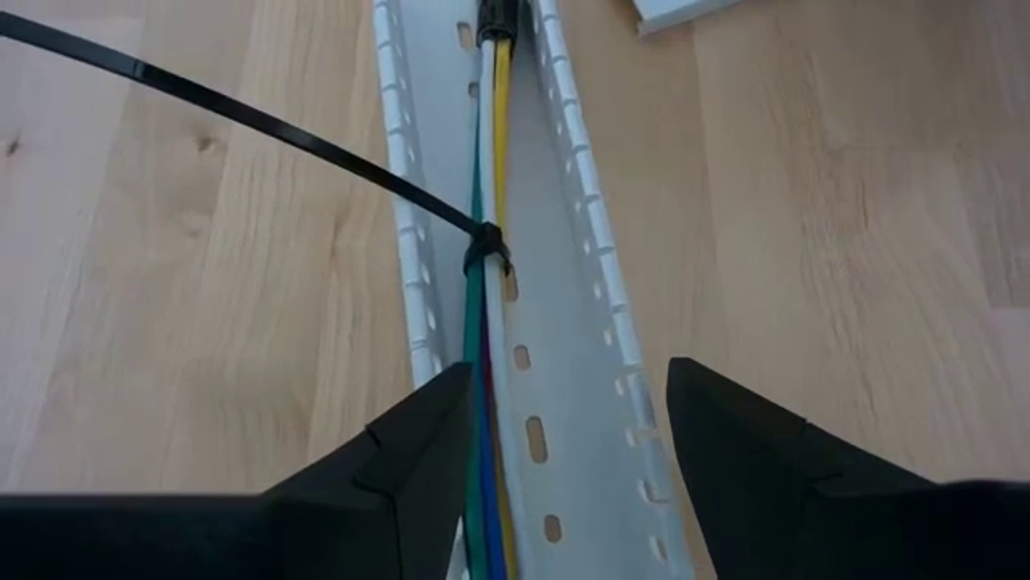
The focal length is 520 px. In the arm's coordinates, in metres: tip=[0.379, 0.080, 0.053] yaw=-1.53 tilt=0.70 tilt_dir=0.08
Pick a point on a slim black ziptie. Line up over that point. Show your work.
Slim black ziptie: pixel (29, 33)
Spot straight below the gripper: (560, 413)
Error right in the picture ≈ -0.094 m
Error up in the picture ≈ 0.055 m
Picture right, in the arm's axes = (cos(yaw), sin(yaw)) = (cos(-1.53), sin(-1.53)) = (0.041, -0.999)
Picture up, in the arm's axes = (-sin(yaw), cos(yaw)) = (0.999, 0.041)
Move = error right * picture right + error up * picture up = -0.094 * (0.041, -0.999) + 0.055 * (0.999, 0.041) = (0.051, 0.096) m
New position = tip + move = (0.379, 0.080) + (0.051, 0.096) = (0.430, 0.176) m
Length of the move = sqrt(0.051^2 + 0.096^2) = 0.109 m
Lined up already (within 0.02 m)? 0.109 >= 0.02, so no
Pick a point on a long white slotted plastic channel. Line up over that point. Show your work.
Long white slotted plastic channel: pixel (599, 490)
Spot straight below the gripper: (560, 413)
Error right in the picture ≈ 0.010 m
Error up in the picture ≈ -0.020 m
Picture right, in the arm's axes = (cos(yaw), sin(yaw)) = (cos(-1.53), sin(-1.53)) = (0.041, -0.999)
Picture up, in the arm's axes = (-sin(yaw), cos(yaw)) = (0.999, 0.041)
Move = error right * picture right + error up * picture up = 0.010 * (0.041, -0.999) + (-0.020) * (0.999, 0.041) = (-0.020, -0.011) m
New position = tip + move = (0.379, 0.080) + (-0.020, -0.011) = (0.359, 0.069) m
Length of the move = sqrt((-0.020)^2 + (-0.011)^2) = 0.023 m
Lined up already (within 0.02 m)? 0.023 >= 0.02, so no
